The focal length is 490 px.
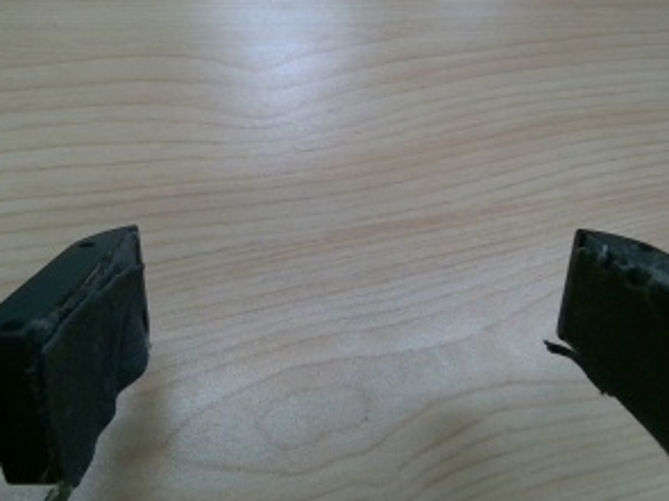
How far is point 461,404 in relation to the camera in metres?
0.11

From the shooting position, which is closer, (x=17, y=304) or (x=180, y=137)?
(x=17, y=304)

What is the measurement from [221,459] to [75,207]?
0.248ft

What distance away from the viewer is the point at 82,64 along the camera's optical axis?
158 millimetres

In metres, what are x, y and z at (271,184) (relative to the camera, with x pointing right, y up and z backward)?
(-0.018, 0.019, -0.141)

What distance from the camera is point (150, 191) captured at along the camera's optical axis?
13.3 cm

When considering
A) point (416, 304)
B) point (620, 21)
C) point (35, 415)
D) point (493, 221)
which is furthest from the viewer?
point (620, 21)

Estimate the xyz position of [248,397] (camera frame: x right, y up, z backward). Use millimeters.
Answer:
(-19, -32, -106)

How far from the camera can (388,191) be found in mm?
148

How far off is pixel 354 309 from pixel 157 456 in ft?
0.18

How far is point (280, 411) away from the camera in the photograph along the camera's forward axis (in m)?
0.11

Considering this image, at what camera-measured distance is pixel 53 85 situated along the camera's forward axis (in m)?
0.15

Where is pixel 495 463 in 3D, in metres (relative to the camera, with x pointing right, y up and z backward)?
(0.034, -0.046, -0.108)

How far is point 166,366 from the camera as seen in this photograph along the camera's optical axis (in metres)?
0.11

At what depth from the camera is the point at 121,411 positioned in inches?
3.96

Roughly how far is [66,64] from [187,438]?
12.9 centimetres

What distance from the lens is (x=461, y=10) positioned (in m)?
0.22

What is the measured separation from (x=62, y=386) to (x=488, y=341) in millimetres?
96

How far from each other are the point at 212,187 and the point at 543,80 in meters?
0.14

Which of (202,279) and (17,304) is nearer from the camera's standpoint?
(17,304)

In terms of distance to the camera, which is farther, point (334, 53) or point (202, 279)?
point (334, 53)

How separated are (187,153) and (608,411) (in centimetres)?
12.9

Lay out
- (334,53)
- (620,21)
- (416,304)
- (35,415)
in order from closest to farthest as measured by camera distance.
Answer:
(35,415)
(416,304)
(334,53)
(620,21)
